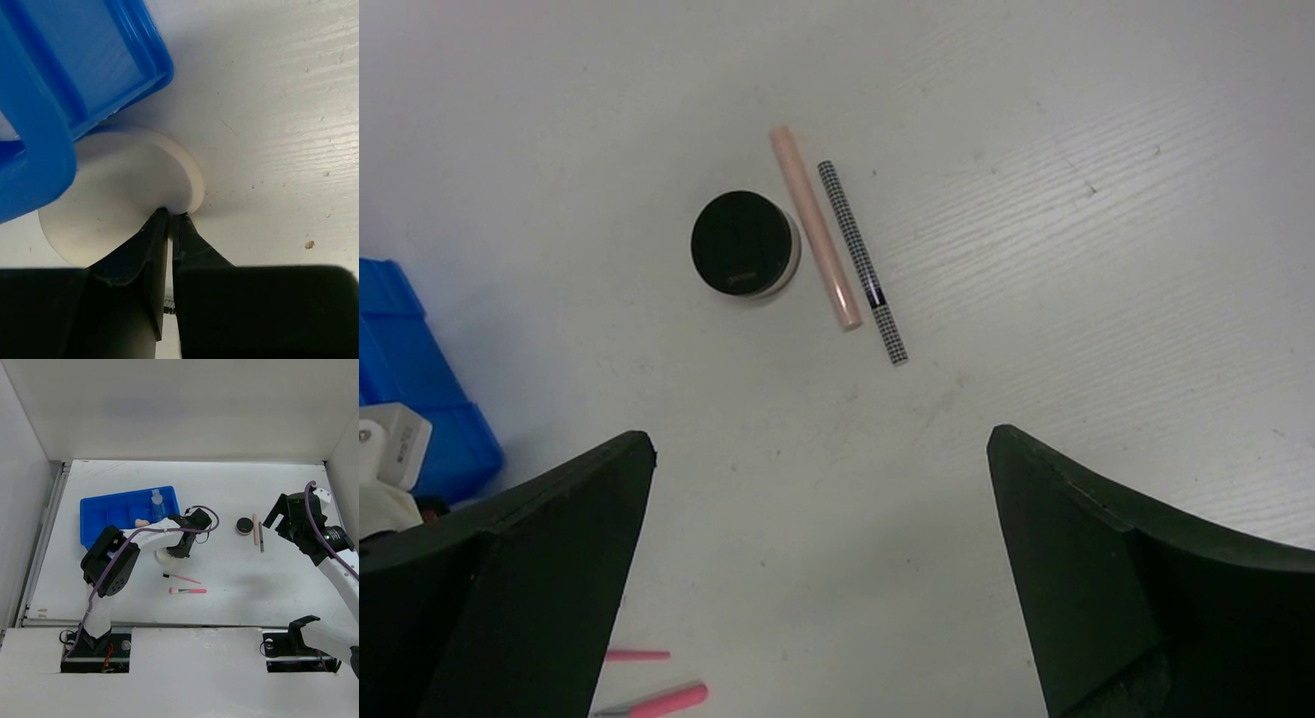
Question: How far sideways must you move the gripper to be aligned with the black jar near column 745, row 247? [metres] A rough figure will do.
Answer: left by 0.05

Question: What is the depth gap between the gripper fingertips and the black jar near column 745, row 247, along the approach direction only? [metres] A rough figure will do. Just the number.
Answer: 0.19

